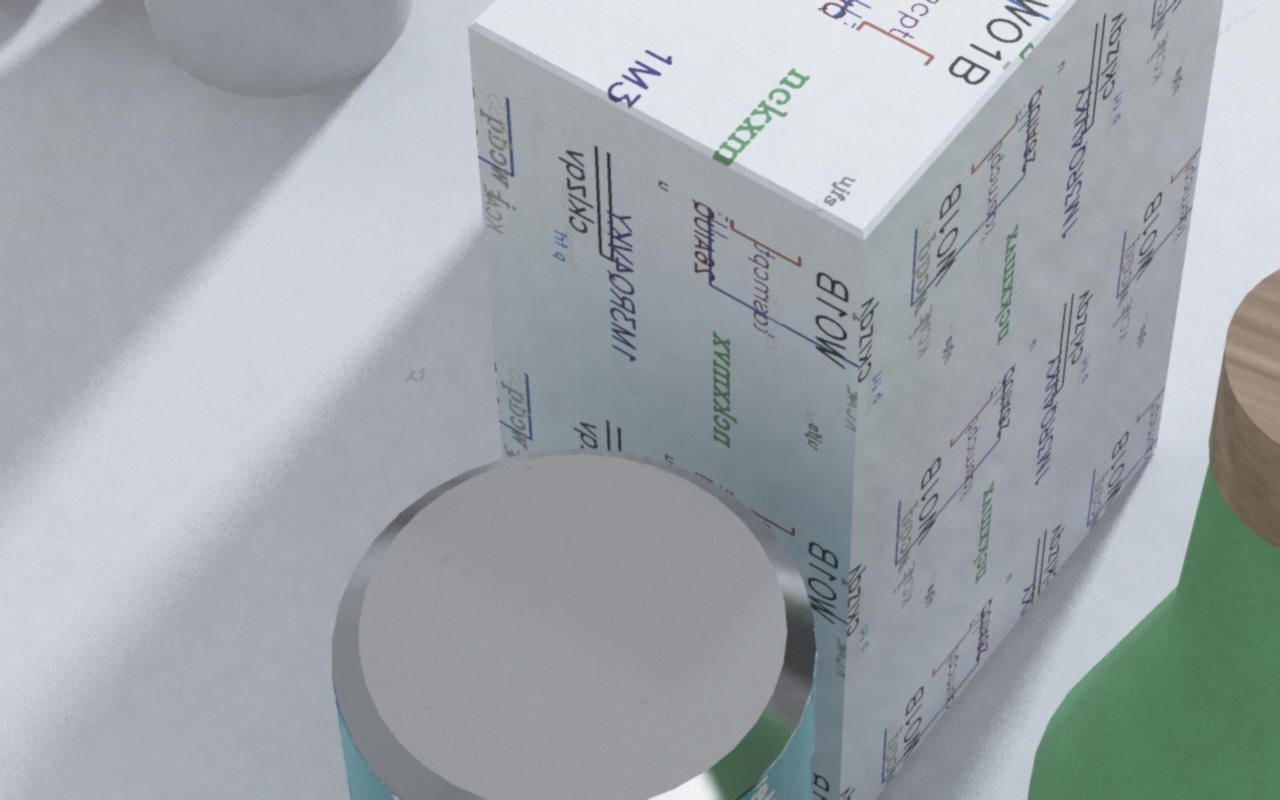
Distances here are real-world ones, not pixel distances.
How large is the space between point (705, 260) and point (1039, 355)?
8.3 centimetres

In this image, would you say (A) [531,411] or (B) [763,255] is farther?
(A) [531,411]

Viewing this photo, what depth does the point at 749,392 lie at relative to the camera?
0.555 m

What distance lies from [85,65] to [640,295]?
225 millimetres

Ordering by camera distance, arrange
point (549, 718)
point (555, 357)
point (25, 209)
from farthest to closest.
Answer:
point (25, 209) → point (555, 357) → point (549, 718)

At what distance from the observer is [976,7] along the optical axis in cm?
53.3

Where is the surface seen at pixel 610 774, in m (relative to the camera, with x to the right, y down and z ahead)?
(-0.004, 0.049, 0.505)

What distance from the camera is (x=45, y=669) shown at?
2.171 feet

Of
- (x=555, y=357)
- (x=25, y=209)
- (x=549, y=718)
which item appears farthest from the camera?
(x=25, y=209)

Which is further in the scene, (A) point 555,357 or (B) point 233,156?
(B) point 233,156

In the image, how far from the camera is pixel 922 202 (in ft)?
1.712

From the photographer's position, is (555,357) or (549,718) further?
(555,357)

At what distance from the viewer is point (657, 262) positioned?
21.49 inches

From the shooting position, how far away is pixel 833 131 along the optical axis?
0.520m

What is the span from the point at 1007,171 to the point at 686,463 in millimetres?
71

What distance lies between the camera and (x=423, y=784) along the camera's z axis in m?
0.506

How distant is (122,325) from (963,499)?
0.597 ft

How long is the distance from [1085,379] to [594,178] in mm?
121

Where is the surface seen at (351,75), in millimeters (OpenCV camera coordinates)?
(-56, -63, 742)

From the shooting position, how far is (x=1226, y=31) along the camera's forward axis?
0.746 m

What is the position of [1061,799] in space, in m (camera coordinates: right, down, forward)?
(0.052, 0.049, 0.473)

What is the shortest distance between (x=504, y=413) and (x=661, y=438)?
36mm

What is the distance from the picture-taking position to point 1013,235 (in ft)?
1.841
